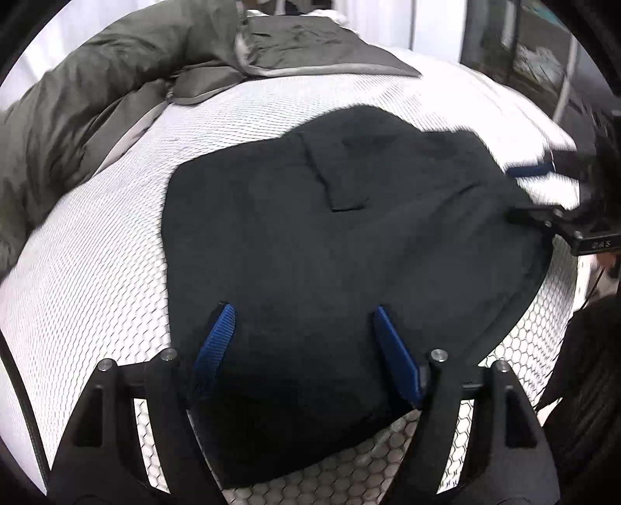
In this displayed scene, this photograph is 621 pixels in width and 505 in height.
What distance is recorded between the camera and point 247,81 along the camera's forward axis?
1.652 feet

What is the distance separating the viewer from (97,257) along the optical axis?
0.655 ft

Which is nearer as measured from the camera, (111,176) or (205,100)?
(111,176)

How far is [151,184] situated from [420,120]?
0.451 m

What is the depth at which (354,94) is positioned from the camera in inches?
16.48

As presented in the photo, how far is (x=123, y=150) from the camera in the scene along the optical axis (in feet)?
1.234

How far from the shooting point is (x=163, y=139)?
37.6cm

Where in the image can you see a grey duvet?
[97,97]

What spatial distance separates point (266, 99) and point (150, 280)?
0.425 metres

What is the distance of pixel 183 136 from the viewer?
367mm

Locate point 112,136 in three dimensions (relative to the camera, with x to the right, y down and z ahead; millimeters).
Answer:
(-427, -256, 359)

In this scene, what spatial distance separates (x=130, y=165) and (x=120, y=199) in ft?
0.395

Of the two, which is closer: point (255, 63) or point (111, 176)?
point (111, 176)

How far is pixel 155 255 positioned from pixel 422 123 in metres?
0.442

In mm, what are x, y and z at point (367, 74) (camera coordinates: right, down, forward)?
(172, -466, 487)

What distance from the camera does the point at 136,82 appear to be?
385 mm

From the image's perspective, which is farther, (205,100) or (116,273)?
(205,100)

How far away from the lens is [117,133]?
1.206 ft

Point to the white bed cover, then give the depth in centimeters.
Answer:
(97, 252), 20.4 centimeters
